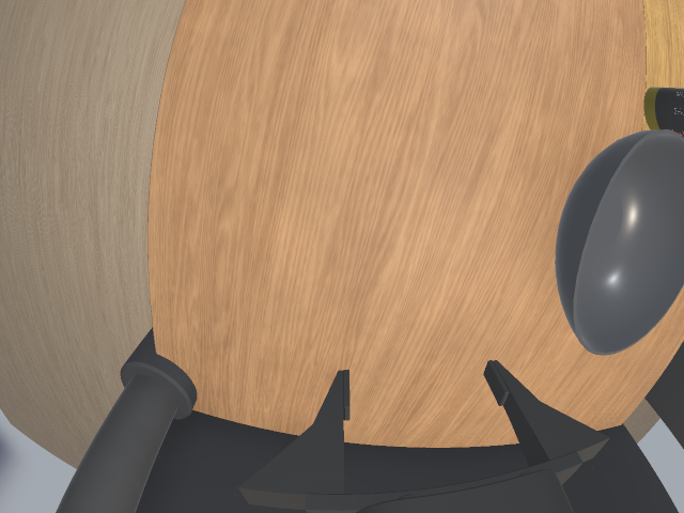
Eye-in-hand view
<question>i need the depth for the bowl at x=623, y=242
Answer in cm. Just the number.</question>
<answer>21.2</answer>
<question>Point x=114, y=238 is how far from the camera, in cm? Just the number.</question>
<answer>107.2</answer>
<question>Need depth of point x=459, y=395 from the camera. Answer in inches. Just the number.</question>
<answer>11.3</answer>
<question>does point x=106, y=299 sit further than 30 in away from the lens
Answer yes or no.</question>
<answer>Yes.</answer>
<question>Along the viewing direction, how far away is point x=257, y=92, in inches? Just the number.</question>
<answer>6.9</answer>
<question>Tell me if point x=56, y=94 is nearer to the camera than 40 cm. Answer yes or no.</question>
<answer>No.</answer>
